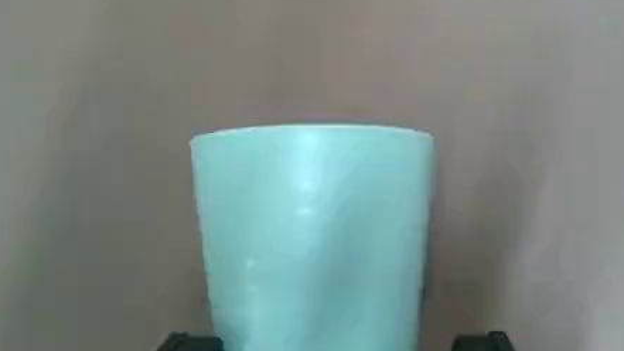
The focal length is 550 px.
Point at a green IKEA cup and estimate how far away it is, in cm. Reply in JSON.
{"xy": [313, 211], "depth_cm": 13.4}
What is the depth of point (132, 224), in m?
0.21
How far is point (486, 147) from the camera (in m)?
0.20
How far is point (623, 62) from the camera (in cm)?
19.8
